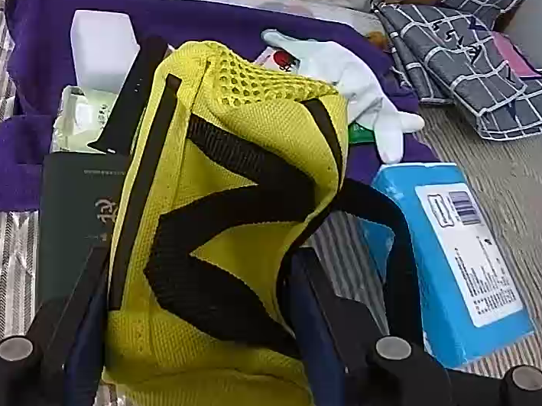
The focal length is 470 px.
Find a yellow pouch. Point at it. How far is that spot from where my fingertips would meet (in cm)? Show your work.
Where the fingertips would meet: at (202, 261), depth: about 13.1 cm
Yellow pouch: at (238, 162), depth: about 9.6 cm
Forward = object depth - fingertip depth = 9.6 - 13.1 = -3.5 cm
Right of the fingertips: about 0.7 cm
Down from the fingertips: about -3.0 cm
Distance = sqrt(forward^2 + right^2 + down^2) = sqrt((-3.5)^2 + 0.7^2 + (-3.0)^2) = 4.7 cm
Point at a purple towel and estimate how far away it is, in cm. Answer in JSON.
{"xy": [8, 162], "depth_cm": 27.5}
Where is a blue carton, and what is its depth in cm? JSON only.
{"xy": [475, 314], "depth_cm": 25.7}
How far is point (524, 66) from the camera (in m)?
0.531
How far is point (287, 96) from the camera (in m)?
0.102
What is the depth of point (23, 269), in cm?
27.2
